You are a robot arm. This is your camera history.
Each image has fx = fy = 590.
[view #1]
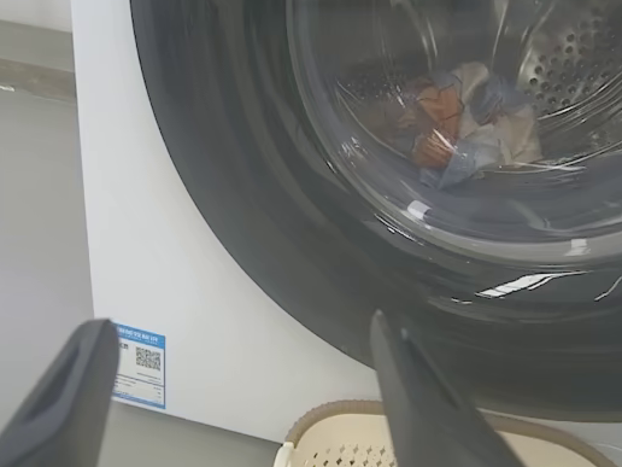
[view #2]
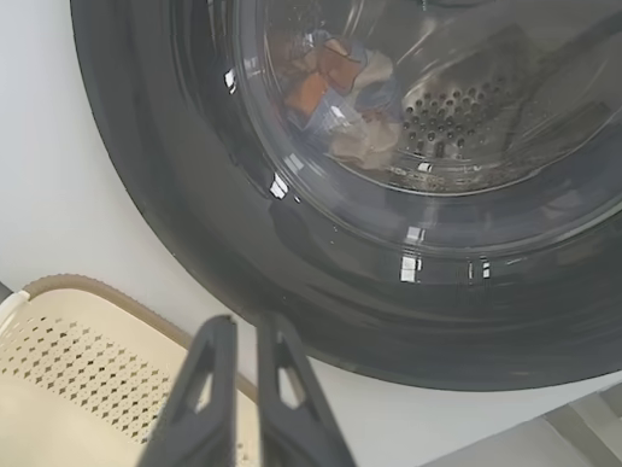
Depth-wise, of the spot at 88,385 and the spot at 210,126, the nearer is the spot at 210,126.
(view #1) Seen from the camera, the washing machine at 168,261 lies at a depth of 50.5 centimeters.
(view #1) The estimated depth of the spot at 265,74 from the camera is 40.0 centimeters.
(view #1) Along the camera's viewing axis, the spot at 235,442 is 62.3 centimeters out.
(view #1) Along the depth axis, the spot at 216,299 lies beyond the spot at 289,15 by 11.7 centimeters.
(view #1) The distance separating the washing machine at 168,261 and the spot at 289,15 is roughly 22.7 centimeters.
